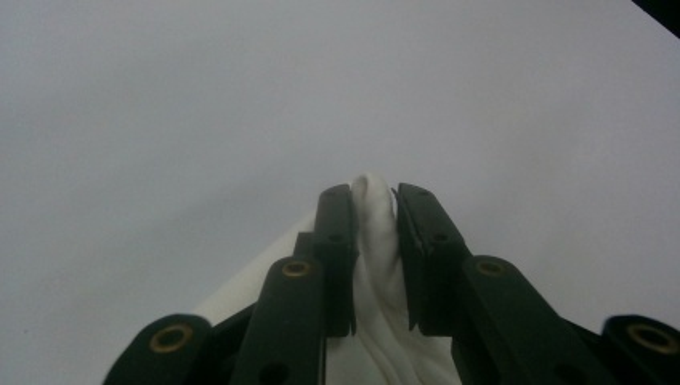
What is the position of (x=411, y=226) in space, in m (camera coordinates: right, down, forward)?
(0.017, 0.008, 0.084)

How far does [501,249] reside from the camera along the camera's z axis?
0.171m

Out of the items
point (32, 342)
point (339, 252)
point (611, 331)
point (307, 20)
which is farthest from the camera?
point (307, 20)

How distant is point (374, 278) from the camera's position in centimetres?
9.6

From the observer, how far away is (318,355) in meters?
0.050

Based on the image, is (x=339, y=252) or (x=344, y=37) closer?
(x=339, y=252)

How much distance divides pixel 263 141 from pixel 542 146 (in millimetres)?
167

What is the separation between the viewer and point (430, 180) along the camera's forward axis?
0.176m

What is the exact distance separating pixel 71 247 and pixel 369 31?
185 mm

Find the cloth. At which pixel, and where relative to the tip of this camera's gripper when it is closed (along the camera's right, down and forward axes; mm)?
(374, 265), offset (0, 13, -17)

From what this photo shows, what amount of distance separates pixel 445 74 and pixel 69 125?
19.3 cm

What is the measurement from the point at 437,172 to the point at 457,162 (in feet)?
0.052

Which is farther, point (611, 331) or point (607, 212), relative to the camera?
point (607, 212)

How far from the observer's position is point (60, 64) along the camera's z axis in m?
0.146

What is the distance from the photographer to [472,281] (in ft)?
0.214

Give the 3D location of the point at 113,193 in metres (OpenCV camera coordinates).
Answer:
(-0.086, 0.000, 0.130)

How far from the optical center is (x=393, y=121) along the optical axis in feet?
0.608

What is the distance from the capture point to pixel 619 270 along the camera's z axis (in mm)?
187
